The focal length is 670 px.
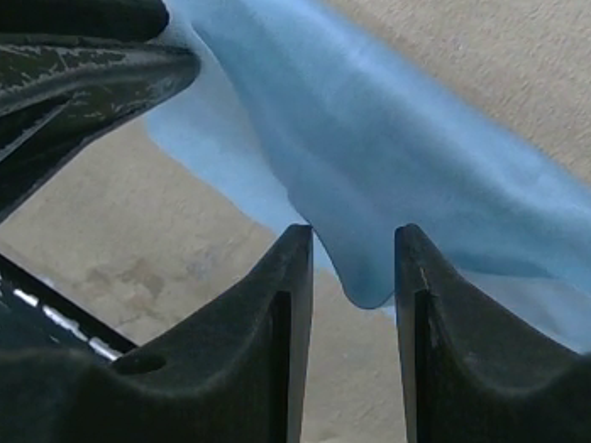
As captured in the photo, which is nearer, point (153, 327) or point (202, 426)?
point (202, 426)

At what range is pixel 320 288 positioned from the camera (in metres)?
0.187

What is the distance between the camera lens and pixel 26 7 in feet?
0.406

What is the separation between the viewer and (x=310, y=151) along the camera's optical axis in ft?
0.555

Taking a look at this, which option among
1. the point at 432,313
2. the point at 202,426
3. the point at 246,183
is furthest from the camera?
the point at 246,183

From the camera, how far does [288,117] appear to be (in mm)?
167

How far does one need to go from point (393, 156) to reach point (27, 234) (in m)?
0.131

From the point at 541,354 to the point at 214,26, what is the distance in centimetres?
11.9

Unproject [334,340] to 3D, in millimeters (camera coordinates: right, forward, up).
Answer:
(11, 192, -34)

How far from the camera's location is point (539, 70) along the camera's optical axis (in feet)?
0.464

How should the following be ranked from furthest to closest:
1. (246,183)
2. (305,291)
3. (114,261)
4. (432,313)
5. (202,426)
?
(114,261) > (246,183) > (305,291) > (432,313) > (202,426)

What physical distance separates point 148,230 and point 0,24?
91 millimetres

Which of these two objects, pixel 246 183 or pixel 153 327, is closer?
pixel 246 183

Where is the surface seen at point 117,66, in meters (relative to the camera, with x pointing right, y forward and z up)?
(-0.034, 0.128, 0.030)

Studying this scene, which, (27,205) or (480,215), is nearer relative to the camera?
(480,215)

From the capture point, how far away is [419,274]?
0.111 metres

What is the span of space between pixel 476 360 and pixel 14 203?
10.5 cm

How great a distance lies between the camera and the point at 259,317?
3.71 inches

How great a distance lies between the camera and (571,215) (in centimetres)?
14.6

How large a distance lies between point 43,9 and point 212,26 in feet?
0.155

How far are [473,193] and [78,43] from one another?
0.092m

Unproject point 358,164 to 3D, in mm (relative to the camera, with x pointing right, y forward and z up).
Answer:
(16, 165, 14)

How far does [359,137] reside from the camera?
0.161 m
